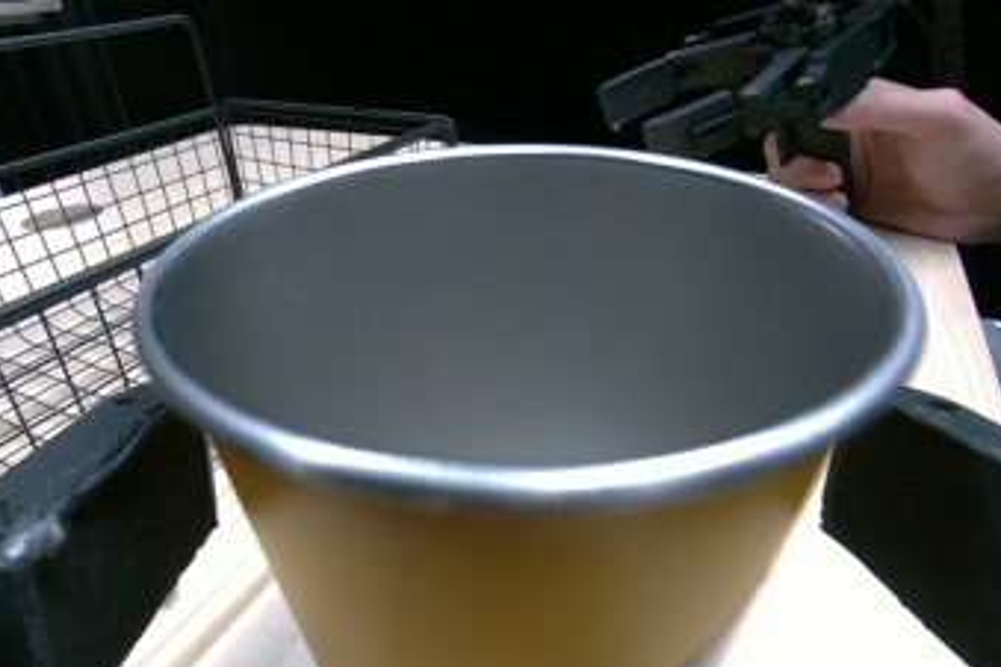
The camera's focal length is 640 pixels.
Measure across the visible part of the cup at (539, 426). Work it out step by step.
Real size ≈ 4.4 cm
Endpoints: (199, 426), (854, 426)
Apparent size = 854 - 199 = 655 px
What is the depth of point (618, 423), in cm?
12.0
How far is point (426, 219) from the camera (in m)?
0.113
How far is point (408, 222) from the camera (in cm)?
11.2
